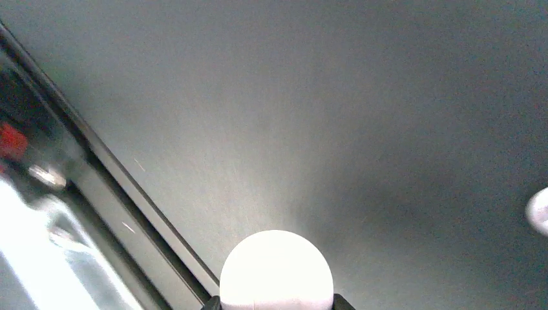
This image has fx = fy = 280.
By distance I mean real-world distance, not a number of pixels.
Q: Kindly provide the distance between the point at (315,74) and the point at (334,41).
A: 0.026m
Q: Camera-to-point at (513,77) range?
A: 0.164m
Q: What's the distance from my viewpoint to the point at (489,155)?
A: 0.163m
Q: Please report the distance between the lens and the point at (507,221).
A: 0.158m
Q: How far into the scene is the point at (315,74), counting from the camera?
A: 0.188m
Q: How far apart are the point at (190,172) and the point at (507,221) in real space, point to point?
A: 0.199m
